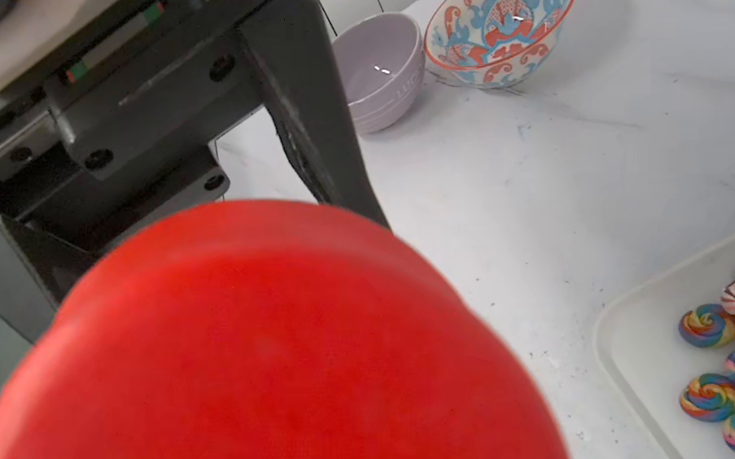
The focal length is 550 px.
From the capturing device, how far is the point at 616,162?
1.483ft

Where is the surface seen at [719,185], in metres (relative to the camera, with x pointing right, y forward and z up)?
(0.222, 0.413, 0.023)

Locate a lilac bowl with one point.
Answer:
(377, 69)

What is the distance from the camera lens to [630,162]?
1.468 feet

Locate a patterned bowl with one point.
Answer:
(498, 18)

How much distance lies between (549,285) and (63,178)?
34.9cm

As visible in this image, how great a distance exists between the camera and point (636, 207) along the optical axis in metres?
0.426

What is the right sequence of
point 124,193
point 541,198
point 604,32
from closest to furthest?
point 124,193 → point 541,198 → point 604,32

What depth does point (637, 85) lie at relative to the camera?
1.588 ft

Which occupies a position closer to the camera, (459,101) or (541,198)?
(541,198)

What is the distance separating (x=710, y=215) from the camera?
0.403m

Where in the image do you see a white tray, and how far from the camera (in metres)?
(629, 350), 0.370 metres

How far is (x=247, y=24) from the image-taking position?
0.439ft

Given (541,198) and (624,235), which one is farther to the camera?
(541,198)

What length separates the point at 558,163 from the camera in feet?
1.550

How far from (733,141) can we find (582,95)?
112 millimetres

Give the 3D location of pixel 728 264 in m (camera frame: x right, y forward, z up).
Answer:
(0.211, 0.377, -0.024)

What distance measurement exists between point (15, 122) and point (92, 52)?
28mm

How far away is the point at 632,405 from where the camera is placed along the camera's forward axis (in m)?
0.342

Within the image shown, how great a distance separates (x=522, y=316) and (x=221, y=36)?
327mm
